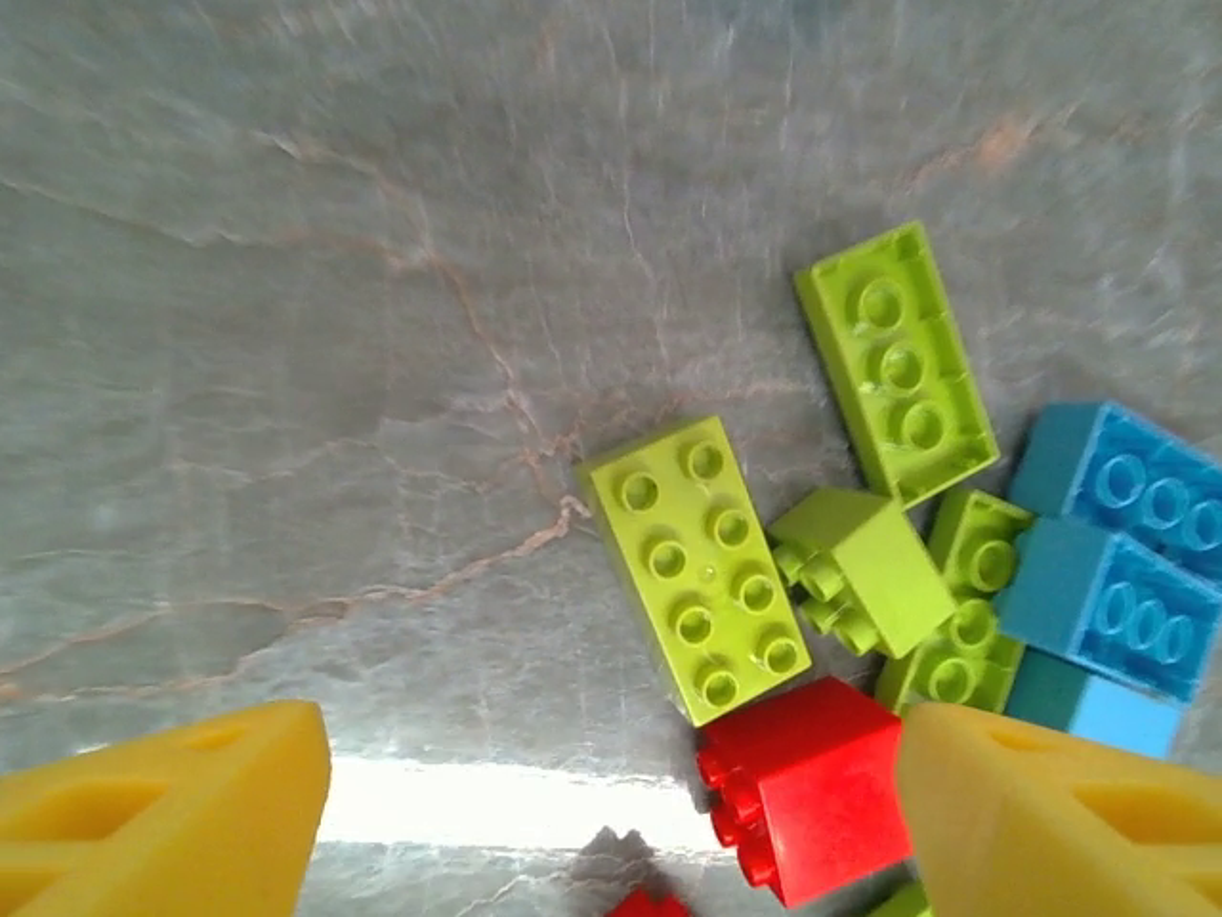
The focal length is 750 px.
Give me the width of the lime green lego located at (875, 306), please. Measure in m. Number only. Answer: 0.034
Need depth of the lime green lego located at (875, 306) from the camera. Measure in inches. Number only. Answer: 7.3
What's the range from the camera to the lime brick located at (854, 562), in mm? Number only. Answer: 162
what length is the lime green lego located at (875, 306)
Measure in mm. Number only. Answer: 64
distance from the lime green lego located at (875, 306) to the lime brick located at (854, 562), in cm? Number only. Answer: 6.6
